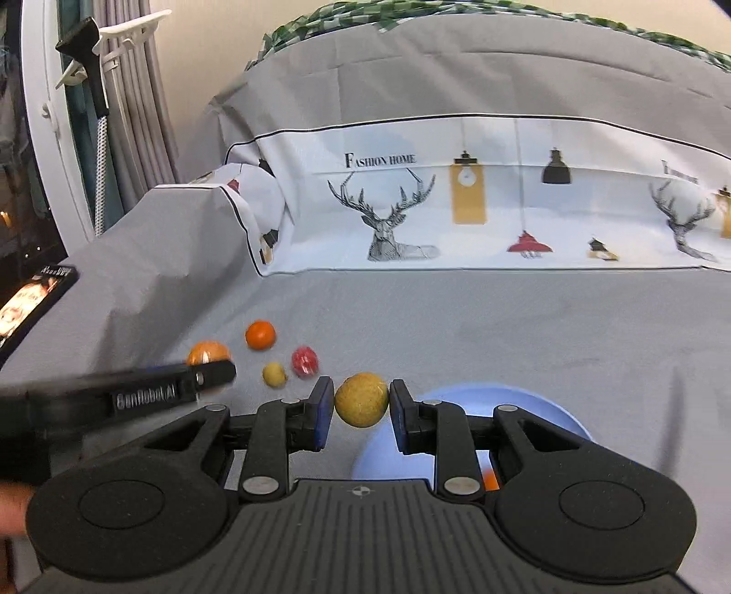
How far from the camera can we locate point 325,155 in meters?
0.59

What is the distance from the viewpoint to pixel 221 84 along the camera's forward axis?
743 millimetres

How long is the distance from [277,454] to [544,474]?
0.06m

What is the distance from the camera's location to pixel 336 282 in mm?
522

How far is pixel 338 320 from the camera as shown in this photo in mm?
444

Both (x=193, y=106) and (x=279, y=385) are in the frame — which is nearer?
(x=279, y=385)

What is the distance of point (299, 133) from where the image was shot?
1.896 ft

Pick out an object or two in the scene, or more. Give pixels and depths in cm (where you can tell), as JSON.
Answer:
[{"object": "blue bowl", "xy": [539, 407]}, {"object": "yellow fruit", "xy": [361, 399], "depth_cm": 13.2}]

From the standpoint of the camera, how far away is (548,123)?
1.542 feet

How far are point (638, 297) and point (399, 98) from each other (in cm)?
51.7

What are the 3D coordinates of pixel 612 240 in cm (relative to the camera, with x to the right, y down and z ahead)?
(45.8, -12.1, 49.7)

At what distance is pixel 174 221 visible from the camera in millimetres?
405

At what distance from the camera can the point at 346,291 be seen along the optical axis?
0.50 m

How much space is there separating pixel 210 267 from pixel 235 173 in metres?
0.23

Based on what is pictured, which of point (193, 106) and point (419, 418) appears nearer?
point (419, 418)

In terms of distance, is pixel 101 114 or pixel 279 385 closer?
pixel 279 385

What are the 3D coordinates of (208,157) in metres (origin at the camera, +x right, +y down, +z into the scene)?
(-0.361, -0.349, 0.690)

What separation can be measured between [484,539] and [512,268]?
1.662 ft
